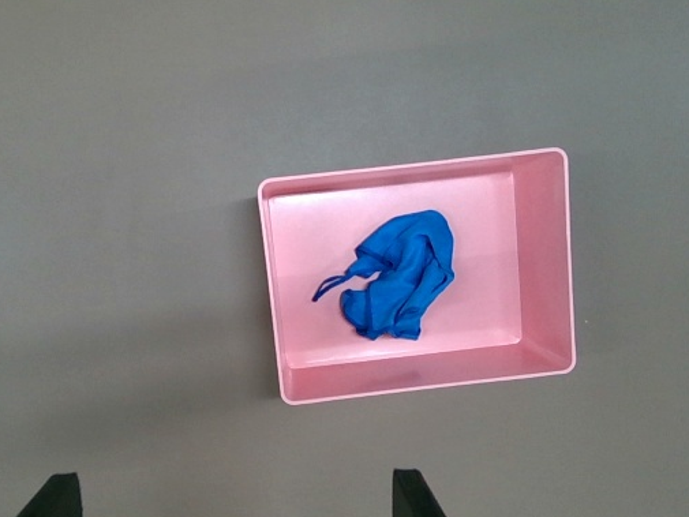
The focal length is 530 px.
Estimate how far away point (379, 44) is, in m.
0.622
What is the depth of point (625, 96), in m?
0.632
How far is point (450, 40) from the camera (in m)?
0.622
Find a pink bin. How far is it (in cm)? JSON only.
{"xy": [501, 323], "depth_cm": 67.5}
